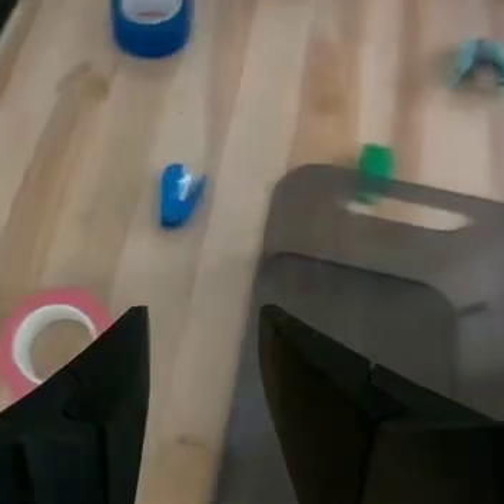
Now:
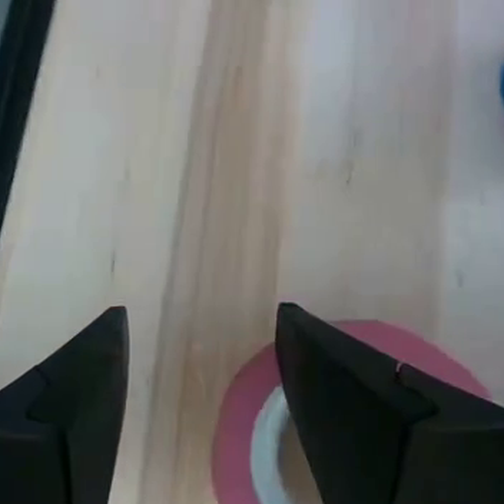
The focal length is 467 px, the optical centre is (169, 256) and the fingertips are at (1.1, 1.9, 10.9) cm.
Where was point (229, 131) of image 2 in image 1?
[39, 194]
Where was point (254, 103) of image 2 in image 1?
[53, 183]
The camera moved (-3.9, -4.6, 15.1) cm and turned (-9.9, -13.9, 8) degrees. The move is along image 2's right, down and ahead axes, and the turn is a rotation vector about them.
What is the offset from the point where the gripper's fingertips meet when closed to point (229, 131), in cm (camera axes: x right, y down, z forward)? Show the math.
Same point in image 1: (39, 194)
Lens distortion: small
Without the rotation = (39, 194) rotated by (9.9, 13.9, -8) degrees = (140, 124)
Disparity in x = 140 - 229 = -89 px
Pixels from centre = 140 - 169 = -29 px
Depth = (focal length × move right - pixels from centre × move ahead) / disparity = (467 × (-3.9) - (-29) × 15.1) / (-89) = (-1821.3 - (-437.9)) / (-89) = -1383.4 / (-89) = 15.5 cm
Right of the camera = (x - centre x) × depth / focal length = (229 - 169) × 15.5 / 467 = 2.0 cm
Down from the camera = (y - centre y) × depth / focal length = (131 - 256) × 15.5 / 467 = -4.1 cm
Offset = (right, down, depth) - fingertips = (2.0, -4.1, 15.5) - (1.1, 1.9, 10.9) = (0.9, -6.0, 4.6) cm
Is that point where the fingertips would close? no
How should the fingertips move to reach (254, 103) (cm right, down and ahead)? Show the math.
Same point in image 1: (53, 183)
Lens distortion: small
Without the rotation = (53, 183) rotated by (9.9, 13.9, -8) degrees = (152, 110)
Disparity in x = 152 - 254 = -102 px
Pixels from centre = 152 - 169 = -17 px
Depth = (focal length × move right - pixels from centre × move ahead) / disparity = (467 × (-3.9) - (-17) × 15.1) / (-102) = (-1821.3 - (-256.7)) / (-102) = -1564.6 / (-102) = 15.3 cm
Right of the camera = (x - centre x) × depth / focal length = (254 - 169) × 15.3 / 467 = 2.8 cm
Down from the camera = (y - centre y) × depth / focal length = (103 - 256) × 15.3 / 467 = -5.0 cm
Offset = (right, down, depth) - fingertips = (2.8, -5.0, 15.3) - (1.1, 1.9, 10.9) = (1.7, -6.9, 4.4) cm
Is that point where the fingertips would close? no
